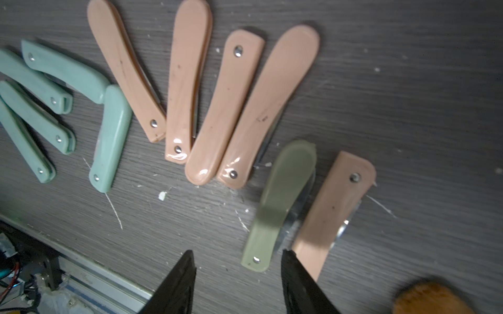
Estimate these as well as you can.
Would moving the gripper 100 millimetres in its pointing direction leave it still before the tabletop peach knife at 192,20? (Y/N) N.
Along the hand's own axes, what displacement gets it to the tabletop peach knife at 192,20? 31 millimetres to the left, 110 millimetres up, 64 millimetres forward.
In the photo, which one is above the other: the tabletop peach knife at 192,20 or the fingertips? The tabletop peach knife at 192,20.
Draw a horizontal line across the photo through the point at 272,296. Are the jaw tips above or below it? Above.
